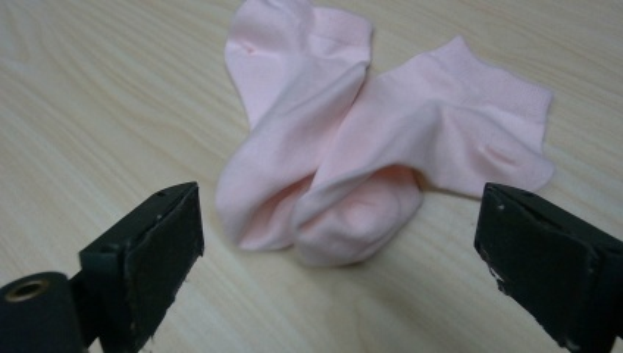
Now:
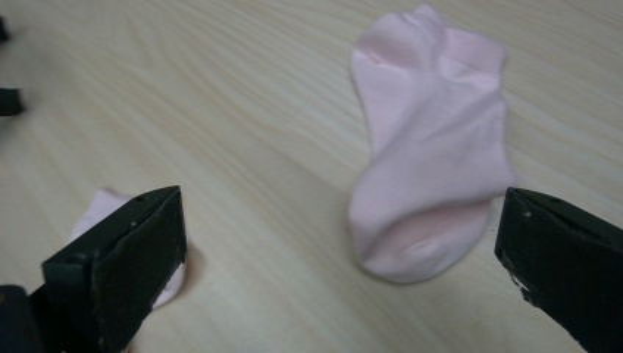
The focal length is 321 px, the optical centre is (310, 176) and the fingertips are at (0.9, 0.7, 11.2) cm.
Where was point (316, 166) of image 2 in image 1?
[185, 155]
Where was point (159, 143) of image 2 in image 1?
[28, 140]
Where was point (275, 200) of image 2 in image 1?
[142, 192]
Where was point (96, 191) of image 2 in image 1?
out of view
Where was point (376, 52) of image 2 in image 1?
[248, 40]
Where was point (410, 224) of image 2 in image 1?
[281, 203]
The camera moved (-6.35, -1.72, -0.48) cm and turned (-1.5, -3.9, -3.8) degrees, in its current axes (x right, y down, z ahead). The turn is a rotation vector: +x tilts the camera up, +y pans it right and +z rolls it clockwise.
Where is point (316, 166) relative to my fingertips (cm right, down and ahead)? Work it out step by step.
Same point in image 1: (185, 155)
Lens distortion: small
With the camera's turn undone = (185, 155) rotated by (1.5, 3.9, 3.8) degrees = (211, 140)
Shift in x = 211 - 316 = -105 px
Pixels from centre = 211 - 310 = -99 px
Depth = (focal length · move right - pixels from centre · move ahead) / shift = (321 · (-6.35) - (-99) · (-0.48)) / (-105) = (-2038.35 - 47.52) / (-105) = -2085.87 / (-105) = 19.9 cm
Right of the camera = (x - centre x) · depth / focal length = (316 - 310) · 19.9 / 321 = 0.4 cm
Down from the camera = (y - centre y) · depth / focal length = (166 - 176) · 19.9 / 321 = -0.6 cm
From the fingertips = (right, down, depth) - fingertips = (0.4, -0.6, 19.9) - (0.9, 0.7, 11.2) = (-0.5, -1.3, 8.7) cm
Between the fingers? no
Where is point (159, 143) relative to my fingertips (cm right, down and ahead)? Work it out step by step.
Same point in image 1: (28, 140)
Lens distortion: small
With the camera's turn undone = (28, 140) rotated by (1.5, 3.9, 3.8) degrees = (67, 117)
Shift in x = 67 - 159 = -92 px
Pixels from centre = 67 - 310 = -243 px
Depth = (focal length · move right - pixels from centre · move ahead) / shift = (321 · (-6.35) - (-243) · (-0.48)) / (-92) = (-2038.35 - 116.64) / (-92) = -2154.99 / (-92) = 23.4 cm
Right of the camera = (x - centre x) · depth / focal length = (159 - 310) · 23.4 / 321 = -11.0 cm
Down from the camera = (y - centre y) · depth / focal length = (143 - 176) · 23.4 / 321 = -2.4 cm
From the fingertips = (right, down, depth) - fingertips = (-11.0, -2.4, 23.4) - (0.9, 0.7, 11.2) = (-11.9, -3.1, 12.2) cm
Between the fingers? no
